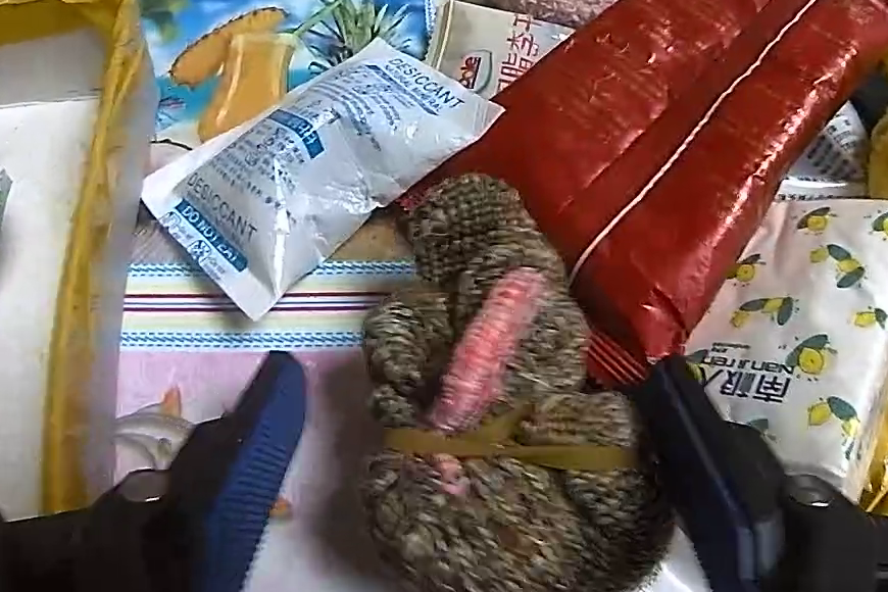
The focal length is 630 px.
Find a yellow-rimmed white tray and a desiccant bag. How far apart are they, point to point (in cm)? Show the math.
Yellow-rimmed white tray: at (95, 160), depth ~ 11.8 cm
Desiccant bag: at (309, 181), depth ~ 14.3 cm
Gap in the image plane ~ 4.3 cm
Depth gap = 14.3 - 11.8 = 2.5 cm
Straight-line distance = sqrt(gap in the image plane**2 + depth gap**2) = sqrt(4.3**2 + 2.5**2) = 5.0 cm
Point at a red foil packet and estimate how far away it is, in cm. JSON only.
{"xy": [707, 119], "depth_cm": 14.3}
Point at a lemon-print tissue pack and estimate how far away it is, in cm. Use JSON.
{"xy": [820, 334], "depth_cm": 10.9}
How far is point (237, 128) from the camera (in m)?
0.178
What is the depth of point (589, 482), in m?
0.091
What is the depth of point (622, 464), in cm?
9.3
